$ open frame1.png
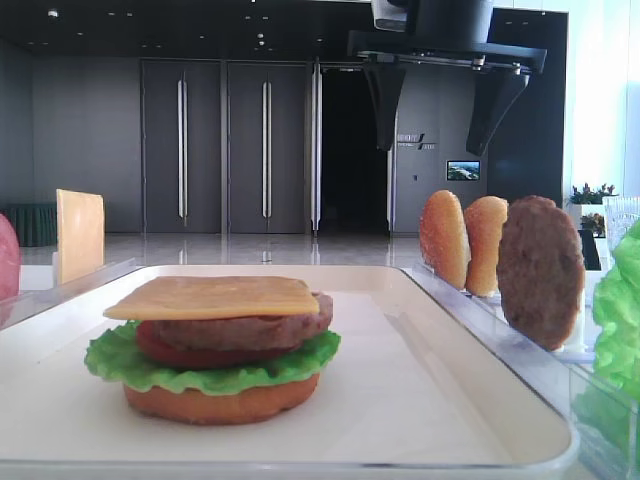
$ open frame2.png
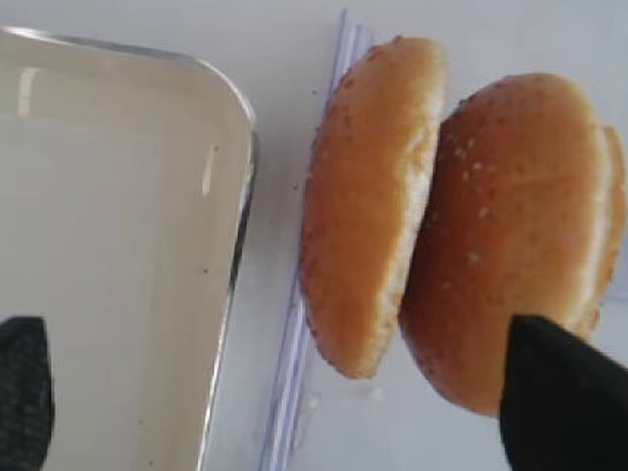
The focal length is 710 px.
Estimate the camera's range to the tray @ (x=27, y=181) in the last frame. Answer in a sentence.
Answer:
It's about 247 mm away.
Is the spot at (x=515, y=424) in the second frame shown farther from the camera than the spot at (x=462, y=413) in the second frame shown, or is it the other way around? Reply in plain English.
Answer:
The spot at (x=462, y=413) in the second frame shown, I'd say.
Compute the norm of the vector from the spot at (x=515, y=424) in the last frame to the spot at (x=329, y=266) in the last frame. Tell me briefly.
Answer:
About 62 mm apart.
